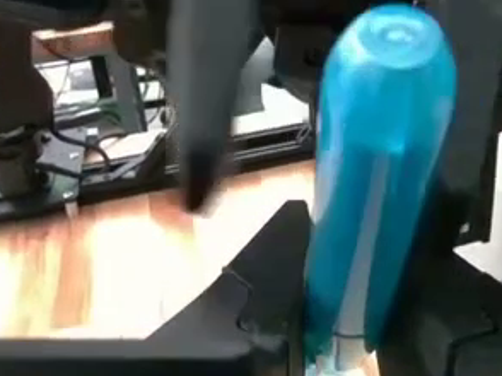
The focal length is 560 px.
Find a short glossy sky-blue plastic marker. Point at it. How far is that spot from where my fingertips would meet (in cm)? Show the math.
Where the fingertips would meet: pixel (343, 231), depth ≈ 11.0 cm
Short glossy sky-blue plastic marker: pixel (388, 72), depth ≈ 5.5 cm
Forward = object depth - fingertip depth = 5.5 - 11.0 = -5.5 cm
Right of the fingertips ≈ -0.1 cm
Down from the fingertips ≈ -2.5 cm
Total distance = √(forward² + right² + down²) = √((-5.5)² + (-0.1)² + (-2.5)²) = 6.0 cm
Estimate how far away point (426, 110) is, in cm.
5.6
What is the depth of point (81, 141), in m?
0.68
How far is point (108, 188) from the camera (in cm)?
64.0
